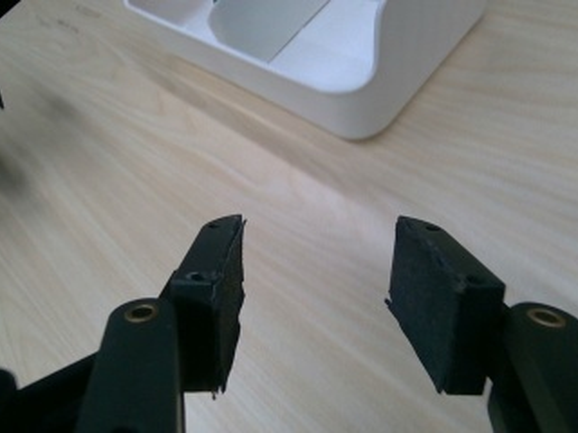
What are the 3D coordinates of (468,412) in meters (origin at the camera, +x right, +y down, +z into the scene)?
(0.071, 0.077, 0.155)

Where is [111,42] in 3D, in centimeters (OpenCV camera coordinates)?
(-16.6, -16.3, 36.1)

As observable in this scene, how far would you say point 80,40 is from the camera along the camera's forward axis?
0.38 m

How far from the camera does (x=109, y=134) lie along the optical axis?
300 millimetres

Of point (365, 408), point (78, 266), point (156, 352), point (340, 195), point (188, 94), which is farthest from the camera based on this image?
point (188, 94)

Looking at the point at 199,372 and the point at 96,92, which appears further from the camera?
the point at 96,92

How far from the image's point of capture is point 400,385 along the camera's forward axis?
0.547ft

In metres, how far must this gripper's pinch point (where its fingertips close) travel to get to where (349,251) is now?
0.09

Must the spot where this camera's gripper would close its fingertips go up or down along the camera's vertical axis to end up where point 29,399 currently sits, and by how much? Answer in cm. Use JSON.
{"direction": "down", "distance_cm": 2.1}

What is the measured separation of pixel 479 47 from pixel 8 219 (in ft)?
1.14

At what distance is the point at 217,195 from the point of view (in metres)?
0.24

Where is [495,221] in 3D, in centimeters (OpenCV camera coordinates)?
(9.7, 0.2, 18.7)

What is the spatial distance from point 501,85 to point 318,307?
158mm

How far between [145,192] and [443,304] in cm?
22.6

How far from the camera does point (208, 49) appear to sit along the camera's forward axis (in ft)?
0.78

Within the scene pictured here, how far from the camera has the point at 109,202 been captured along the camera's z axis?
26.7cm

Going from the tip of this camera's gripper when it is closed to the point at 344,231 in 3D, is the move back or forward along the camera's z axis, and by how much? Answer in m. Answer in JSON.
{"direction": "forward", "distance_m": 0.094}

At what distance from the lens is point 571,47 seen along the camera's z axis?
0.712ft

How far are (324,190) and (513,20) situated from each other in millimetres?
155

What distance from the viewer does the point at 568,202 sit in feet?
0.60

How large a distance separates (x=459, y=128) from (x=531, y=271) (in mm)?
84

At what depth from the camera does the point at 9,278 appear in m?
0.26

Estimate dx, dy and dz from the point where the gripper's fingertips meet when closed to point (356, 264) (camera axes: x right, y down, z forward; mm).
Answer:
(28, 17, 84)

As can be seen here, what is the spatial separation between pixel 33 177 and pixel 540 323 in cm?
34.5

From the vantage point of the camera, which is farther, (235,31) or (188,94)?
(188,94)

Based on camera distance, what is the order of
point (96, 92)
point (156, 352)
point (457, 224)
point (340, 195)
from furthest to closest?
point (96, 92) → point (340, 195) → point (457, 224) → point (156, 352)

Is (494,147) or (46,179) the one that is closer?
(494,147)
